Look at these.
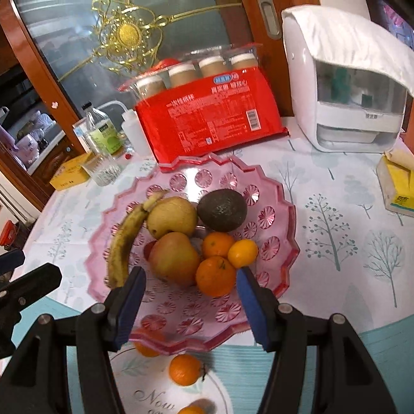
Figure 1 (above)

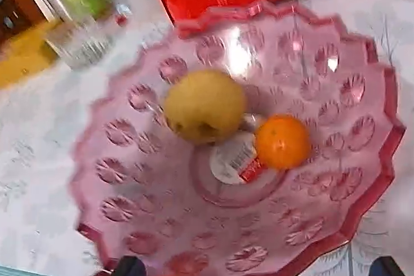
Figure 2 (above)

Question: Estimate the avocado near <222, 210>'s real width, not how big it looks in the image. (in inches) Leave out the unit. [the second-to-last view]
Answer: 2.4

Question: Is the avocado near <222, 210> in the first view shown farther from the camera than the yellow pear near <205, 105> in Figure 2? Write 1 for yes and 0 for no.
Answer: 0

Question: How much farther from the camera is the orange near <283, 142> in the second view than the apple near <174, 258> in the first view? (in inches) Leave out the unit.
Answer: 2.3

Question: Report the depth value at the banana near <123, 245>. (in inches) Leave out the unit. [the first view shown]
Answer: 9.6

